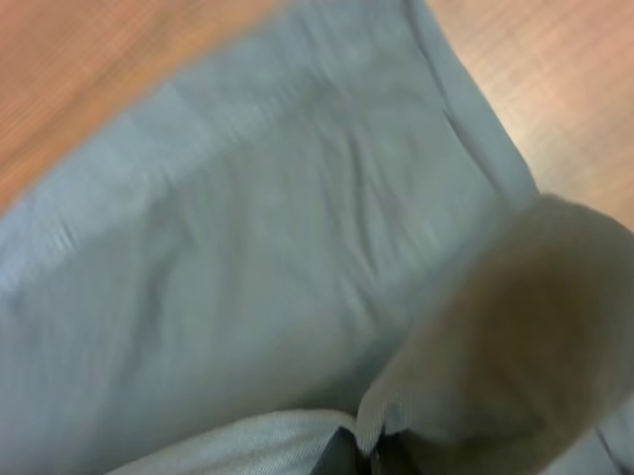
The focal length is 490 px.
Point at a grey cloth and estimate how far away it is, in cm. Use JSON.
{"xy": [193, 293], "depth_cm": 30.1}
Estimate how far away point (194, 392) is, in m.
0.30
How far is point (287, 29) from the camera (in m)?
0.28
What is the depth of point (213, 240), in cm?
29.6
